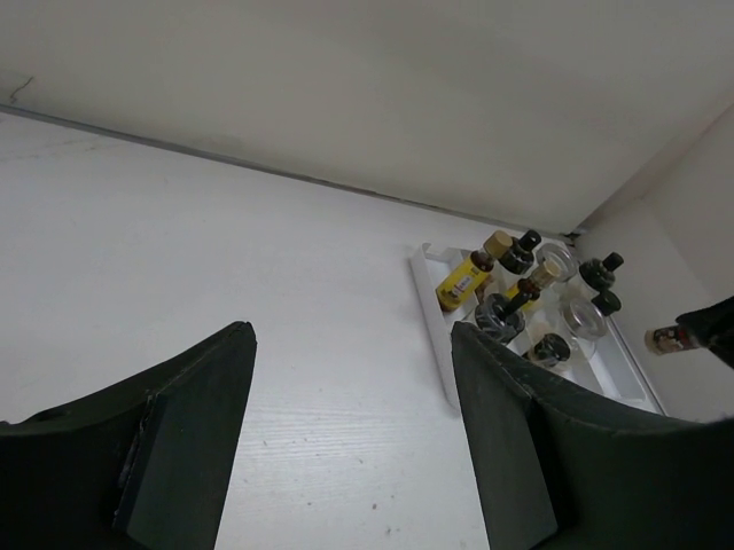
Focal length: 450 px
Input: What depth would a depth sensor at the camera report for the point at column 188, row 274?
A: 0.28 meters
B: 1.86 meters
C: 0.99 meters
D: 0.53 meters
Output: D
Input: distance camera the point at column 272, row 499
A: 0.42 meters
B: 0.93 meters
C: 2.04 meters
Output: A
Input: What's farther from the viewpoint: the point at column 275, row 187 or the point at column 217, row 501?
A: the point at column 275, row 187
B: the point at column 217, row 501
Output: A
